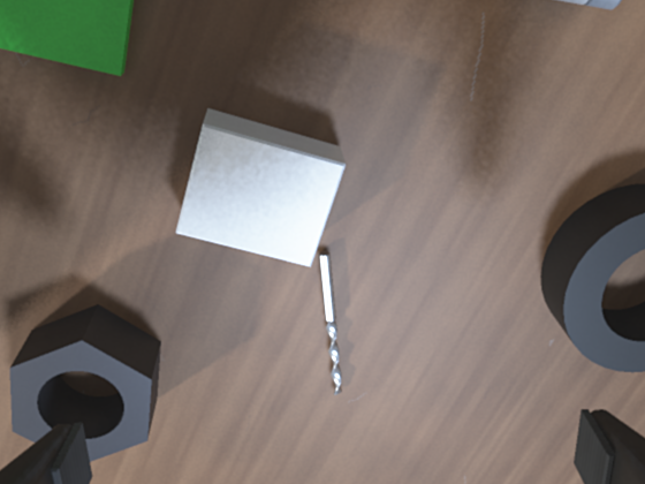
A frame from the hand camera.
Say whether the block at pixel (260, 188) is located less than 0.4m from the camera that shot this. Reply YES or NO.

YES

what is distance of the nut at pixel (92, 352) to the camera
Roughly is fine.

0.19m

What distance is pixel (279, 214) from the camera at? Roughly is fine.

0.18m

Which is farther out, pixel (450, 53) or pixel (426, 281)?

pixel (426, 281)

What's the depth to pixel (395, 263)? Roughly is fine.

0.21m

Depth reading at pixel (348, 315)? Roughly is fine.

0.22m

